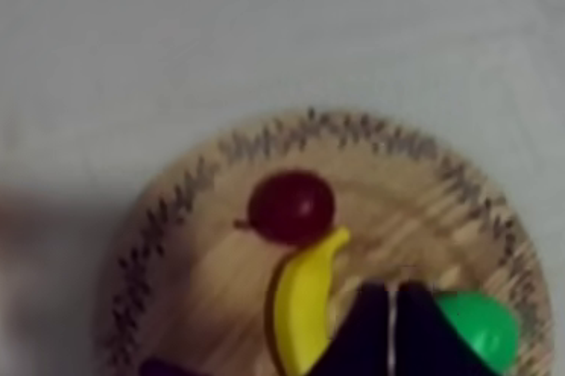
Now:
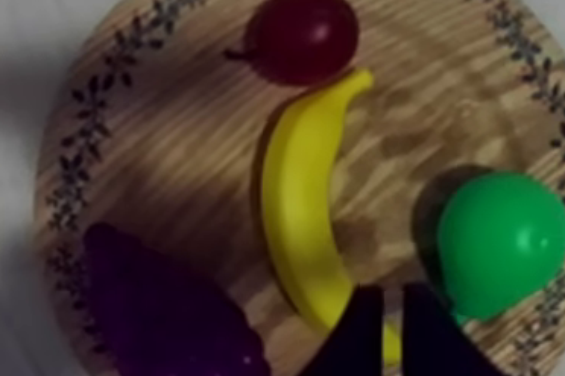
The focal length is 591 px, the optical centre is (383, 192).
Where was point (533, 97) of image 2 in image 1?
[480, 230]
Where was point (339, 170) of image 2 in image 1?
[332, 304]
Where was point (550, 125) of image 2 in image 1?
[496, 249]
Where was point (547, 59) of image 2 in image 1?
[487, 198]
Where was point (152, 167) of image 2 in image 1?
[187, 313]
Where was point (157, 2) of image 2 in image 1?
[177, 187]
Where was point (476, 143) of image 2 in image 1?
[437, 272]
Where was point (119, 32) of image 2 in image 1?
[150, 213]
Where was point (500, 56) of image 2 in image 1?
[449, 201]
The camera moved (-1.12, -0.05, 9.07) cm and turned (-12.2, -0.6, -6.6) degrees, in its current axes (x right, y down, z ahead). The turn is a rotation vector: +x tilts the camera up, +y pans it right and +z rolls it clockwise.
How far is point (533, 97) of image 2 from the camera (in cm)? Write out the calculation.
Match in image 1: (480, 230)
Lens distortion: too large to triangulate
Depth by eye ~ 33.4 cm
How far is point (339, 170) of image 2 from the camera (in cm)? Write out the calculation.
Match in image 1: (332, 304)
Lens distortion: small
With the camera's turn undone = (332, 304) rotated by (12.2, 0.6, 6.6) degrees = (334, 171)
Shift in x = 334 - 339 = -5 px, too small to triangulate
Depth by eye ~ 31.6 cm
